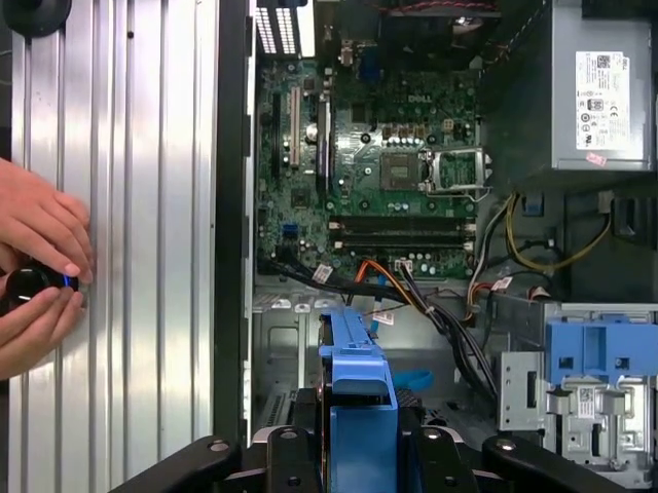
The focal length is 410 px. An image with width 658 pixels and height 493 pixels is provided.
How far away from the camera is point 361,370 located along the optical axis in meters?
0.132

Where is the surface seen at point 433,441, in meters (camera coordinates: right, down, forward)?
(0.028, 0.050, 0.107)

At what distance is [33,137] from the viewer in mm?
475

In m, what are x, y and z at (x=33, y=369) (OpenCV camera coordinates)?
(-0.342, 0.138, 0.471)

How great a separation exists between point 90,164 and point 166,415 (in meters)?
0.307

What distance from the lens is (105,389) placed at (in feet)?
1.543

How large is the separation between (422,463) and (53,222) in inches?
18.15

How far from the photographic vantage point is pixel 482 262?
17.70 inches

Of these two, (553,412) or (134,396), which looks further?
(134,396)

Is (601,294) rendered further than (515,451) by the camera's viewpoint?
Yes

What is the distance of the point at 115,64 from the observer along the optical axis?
477 mm

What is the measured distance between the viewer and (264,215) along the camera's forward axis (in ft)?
1.475

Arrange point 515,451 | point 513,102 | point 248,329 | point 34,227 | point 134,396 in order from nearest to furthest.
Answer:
1. point 515,451
2. point 248,329
3. point 513,102
4. point 34,227
5. point 134,396

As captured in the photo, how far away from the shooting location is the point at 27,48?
1.574 ft

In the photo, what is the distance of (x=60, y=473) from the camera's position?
0.470m

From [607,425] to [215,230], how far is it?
13.19 inches

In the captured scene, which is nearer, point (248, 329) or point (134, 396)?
point (248, 329)

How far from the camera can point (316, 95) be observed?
1.488 feet

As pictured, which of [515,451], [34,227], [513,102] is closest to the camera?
[515,451]

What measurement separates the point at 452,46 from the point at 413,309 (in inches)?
10.86

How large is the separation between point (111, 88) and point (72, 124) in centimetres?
6.2

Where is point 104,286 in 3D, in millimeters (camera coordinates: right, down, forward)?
(-259, 41, 472)

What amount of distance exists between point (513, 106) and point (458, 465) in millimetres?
375
